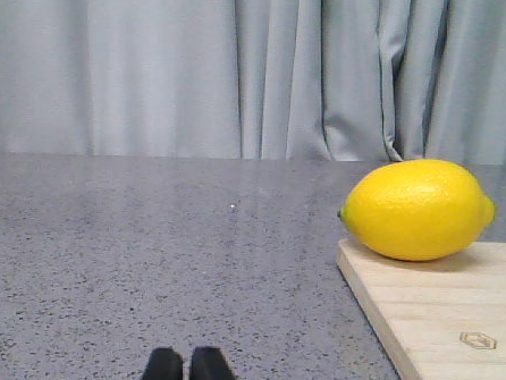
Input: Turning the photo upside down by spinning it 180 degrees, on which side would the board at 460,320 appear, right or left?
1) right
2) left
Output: 2) left
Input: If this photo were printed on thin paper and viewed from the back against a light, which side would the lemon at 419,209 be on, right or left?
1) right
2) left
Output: 2) left
